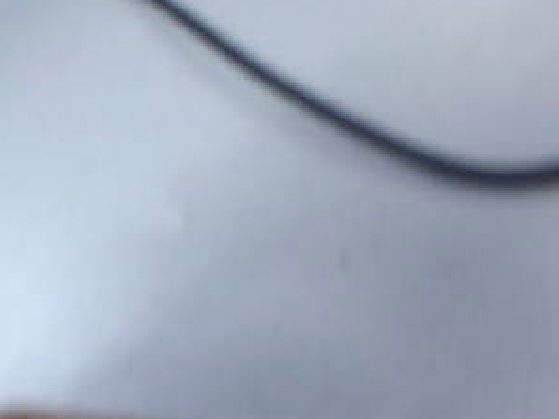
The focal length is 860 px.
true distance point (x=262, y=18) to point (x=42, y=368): 0.073 metres
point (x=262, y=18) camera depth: 0.157 metres
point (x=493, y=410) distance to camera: 0.119 metres
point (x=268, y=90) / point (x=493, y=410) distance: 0.063 metres
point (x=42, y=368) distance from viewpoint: 0.136 metres
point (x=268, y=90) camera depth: 0.149 metres
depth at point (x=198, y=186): 0.144 metres
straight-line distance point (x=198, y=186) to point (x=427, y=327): 0.044 metres
